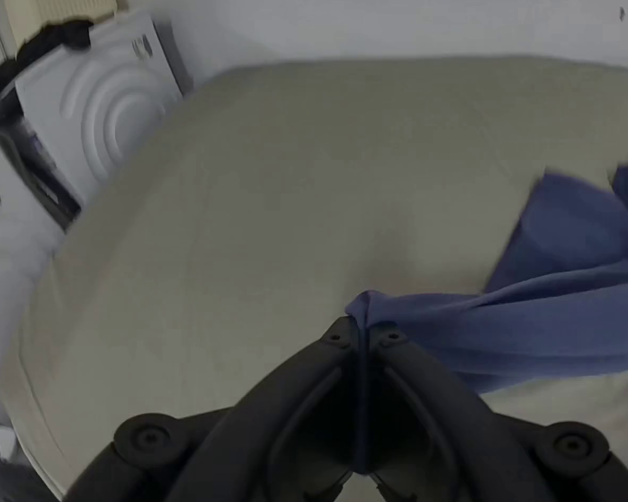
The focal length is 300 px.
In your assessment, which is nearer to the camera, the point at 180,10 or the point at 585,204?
the point at 585,204

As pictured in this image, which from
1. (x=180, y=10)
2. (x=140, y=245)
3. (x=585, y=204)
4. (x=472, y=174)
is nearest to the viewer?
(x=585, y=204)

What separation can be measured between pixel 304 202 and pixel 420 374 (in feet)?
1.10

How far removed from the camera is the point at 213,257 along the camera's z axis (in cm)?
37.5

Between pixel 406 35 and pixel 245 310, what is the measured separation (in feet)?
2.84

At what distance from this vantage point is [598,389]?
16.6 cm

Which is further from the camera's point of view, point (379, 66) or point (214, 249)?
point (379, 66)

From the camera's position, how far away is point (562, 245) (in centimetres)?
24.2

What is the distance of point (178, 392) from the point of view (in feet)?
0.92

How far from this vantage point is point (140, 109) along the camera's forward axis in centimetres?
80.1

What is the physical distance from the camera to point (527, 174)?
325mm

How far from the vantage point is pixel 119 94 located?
2.331ft

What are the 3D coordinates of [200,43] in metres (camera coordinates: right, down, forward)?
(-0.457, -0.729, 0.885)

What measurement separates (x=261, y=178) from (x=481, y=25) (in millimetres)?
787

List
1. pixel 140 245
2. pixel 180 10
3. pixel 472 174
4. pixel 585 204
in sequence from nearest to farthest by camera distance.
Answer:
pixel 585 204
pixel 472 174
pixel 140 245
pixel 180 10

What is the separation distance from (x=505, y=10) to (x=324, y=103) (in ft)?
2.11

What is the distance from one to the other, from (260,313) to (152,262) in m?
0.20

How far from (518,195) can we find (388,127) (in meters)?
0.24

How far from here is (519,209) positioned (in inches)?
11.79

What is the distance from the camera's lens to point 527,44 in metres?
0.59

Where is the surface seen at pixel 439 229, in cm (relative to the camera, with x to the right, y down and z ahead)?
(14.0, -2.2, 31.7)

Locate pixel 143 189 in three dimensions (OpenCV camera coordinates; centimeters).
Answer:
(-33.6, -10.3, 52.4)
